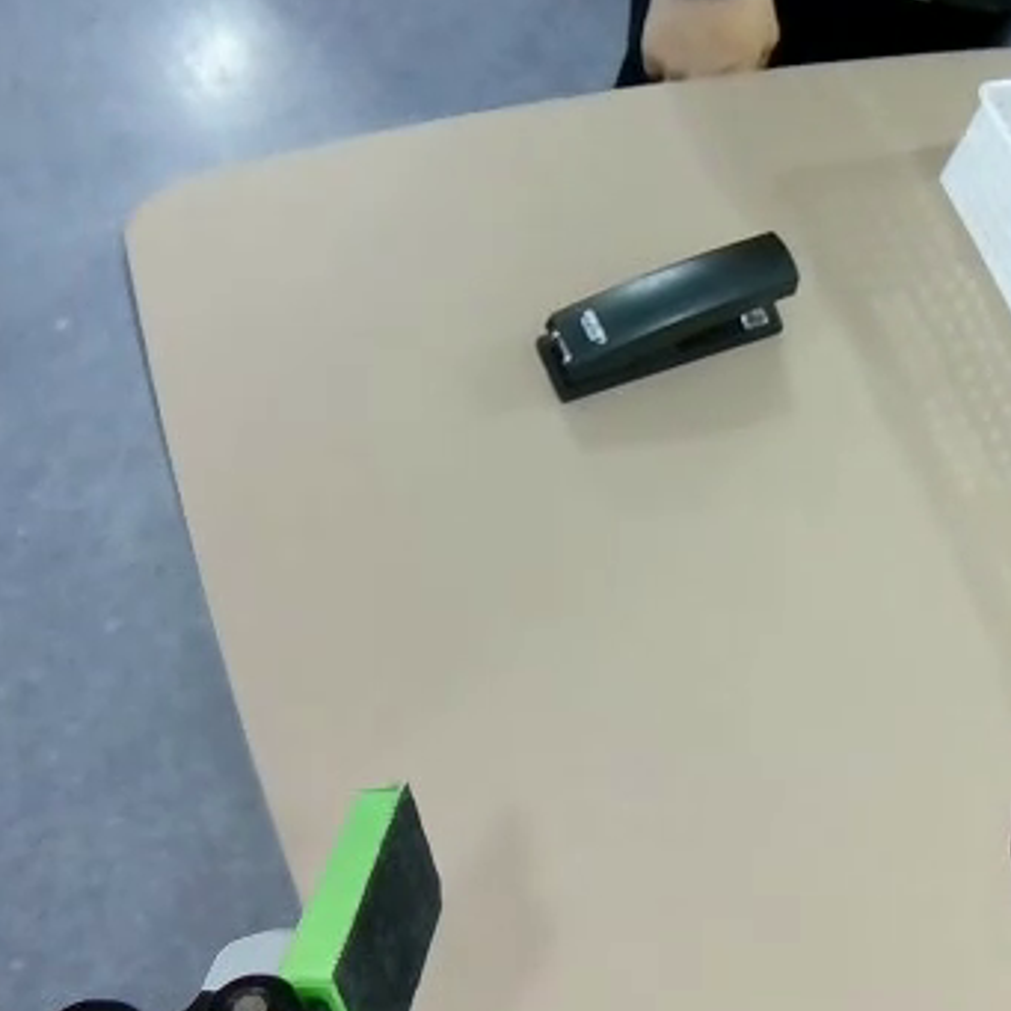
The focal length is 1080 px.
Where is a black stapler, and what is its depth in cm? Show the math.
Position in the image: (701, 306)
Opposite edges: (544, 358), (795, 275)
Apparent span = √((795 − 544)² + (358 − 275)²) = 264 px
Physical span ≈ 11.8 cm
Depth = focal length × physical span ÷ apparent span = 1080 × 11.8 ÷ 264 = 48.3 cm
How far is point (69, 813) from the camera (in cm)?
115.0
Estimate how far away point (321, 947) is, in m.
0.105
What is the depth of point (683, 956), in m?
0.409
